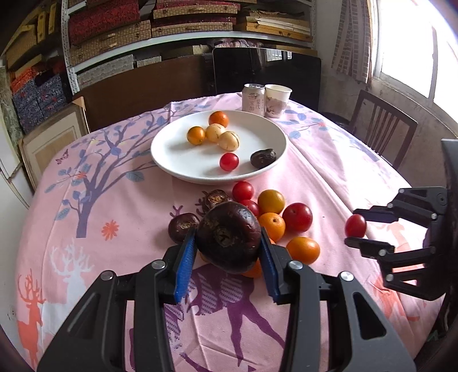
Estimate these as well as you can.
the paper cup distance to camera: 15.6 inches
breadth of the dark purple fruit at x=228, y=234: 1.6 inches
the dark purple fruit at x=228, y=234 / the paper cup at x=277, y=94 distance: 16.5 inches
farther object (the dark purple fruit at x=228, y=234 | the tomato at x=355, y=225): The tomato
